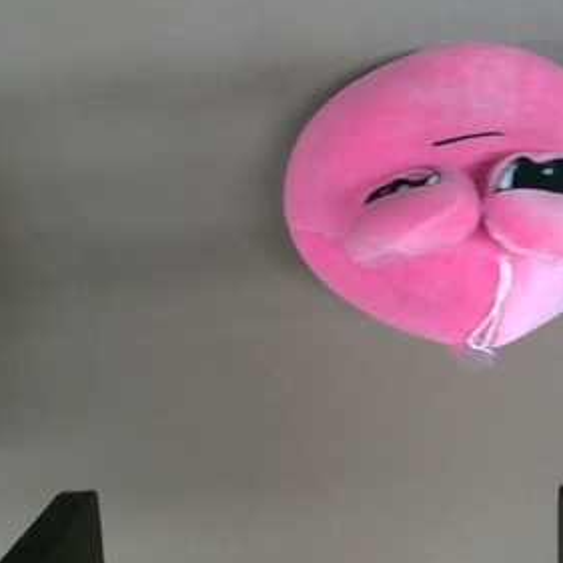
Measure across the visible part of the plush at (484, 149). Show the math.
True size ≈ 16.5 cm
Endpoints: (383, 322), (539, 56)
Apparent size = √((539 − 383)² + (322 − 56)²) = 308 px
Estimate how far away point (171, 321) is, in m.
0.52
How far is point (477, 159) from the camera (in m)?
0.38
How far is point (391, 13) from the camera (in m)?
0.47
